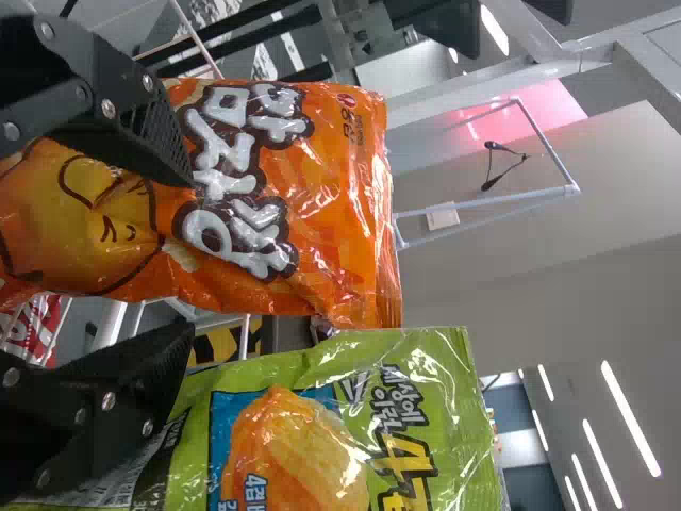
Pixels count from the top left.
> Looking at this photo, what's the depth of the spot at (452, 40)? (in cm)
155.5
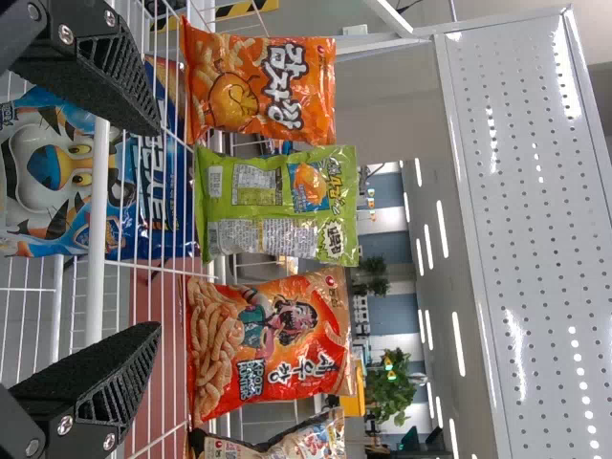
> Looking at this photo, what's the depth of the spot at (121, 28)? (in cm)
12.7
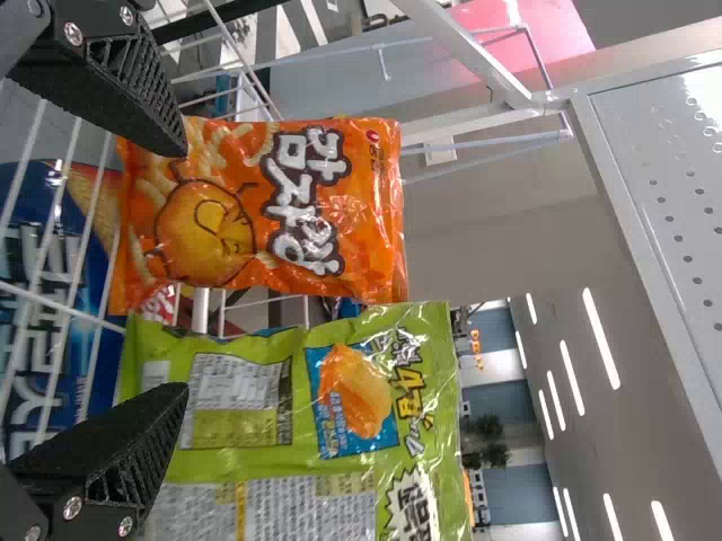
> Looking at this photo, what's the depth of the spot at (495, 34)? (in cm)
172.8
